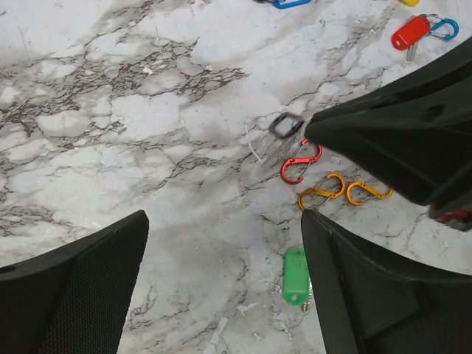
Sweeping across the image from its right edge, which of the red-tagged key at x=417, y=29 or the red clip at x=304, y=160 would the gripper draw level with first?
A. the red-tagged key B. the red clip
A
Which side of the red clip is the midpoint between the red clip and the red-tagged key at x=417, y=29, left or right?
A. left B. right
B
